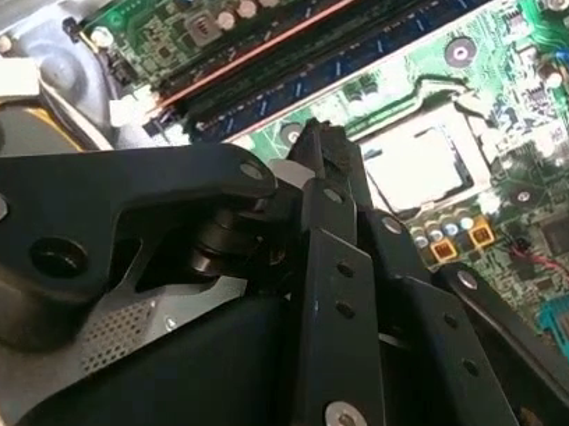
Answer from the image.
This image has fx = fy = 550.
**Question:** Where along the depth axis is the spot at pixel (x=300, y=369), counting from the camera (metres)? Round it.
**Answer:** 0.07 metres

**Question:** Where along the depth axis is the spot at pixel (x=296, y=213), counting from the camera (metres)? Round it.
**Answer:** 0.11 metres

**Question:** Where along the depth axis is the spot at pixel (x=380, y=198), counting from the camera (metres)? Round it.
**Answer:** 0.24 metres

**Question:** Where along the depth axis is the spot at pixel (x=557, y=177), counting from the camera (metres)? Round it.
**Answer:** 0.23 metres

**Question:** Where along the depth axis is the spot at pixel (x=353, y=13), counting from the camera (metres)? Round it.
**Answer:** 0.19 metres

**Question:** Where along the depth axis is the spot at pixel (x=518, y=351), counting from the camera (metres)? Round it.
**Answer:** 0.10 metres

